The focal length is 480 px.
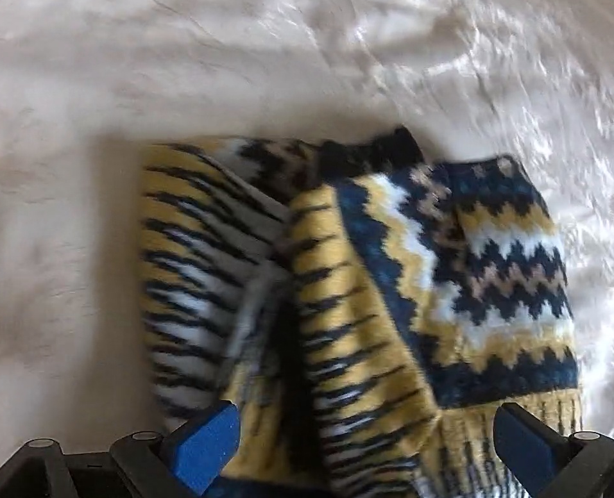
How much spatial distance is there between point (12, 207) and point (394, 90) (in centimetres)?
26.3

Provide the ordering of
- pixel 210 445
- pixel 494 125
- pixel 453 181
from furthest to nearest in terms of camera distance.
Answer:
pixel 494 125, pixel 453 181, pixel 210 445

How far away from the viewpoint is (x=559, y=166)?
40.2 cm

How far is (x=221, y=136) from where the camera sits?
0.813ft

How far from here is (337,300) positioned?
0.192 m

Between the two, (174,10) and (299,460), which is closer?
(299,460)

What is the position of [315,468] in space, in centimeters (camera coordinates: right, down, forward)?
(0.2, 8.9, 18.1)

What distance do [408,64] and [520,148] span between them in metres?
0.121

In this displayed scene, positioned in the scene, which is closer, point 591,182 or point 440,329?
point 440,329

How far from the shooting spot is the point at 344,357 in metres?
0.185

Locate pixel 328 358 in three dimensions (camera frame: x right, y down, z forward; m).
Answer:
(0.008, 0.043, 0.183)

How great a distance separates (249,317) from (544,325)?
0.150 meters

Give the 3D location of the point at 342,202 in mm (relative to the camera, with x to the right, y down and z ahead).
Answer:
(15, -20, 208)

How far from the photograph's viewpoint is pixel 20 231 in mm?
183

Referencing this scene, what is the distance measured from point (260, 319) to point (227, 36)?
7.54 inches

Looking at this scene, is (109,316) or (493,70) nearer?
(109,316)

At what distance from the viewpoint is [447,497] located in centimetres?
16.9

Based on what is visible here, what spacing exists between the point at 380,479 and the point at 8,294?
0.171 meters

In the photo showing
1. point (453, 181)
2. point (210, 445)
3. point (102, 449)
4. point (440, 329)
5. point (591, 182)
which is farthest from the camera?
point (591, 182)

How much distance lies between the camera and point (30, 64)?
214 mm

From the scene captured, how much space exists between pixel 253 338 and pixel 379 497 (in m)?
0.081

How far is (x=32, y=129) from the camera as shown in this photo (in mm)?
202

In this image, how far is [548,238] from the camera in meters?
0.247
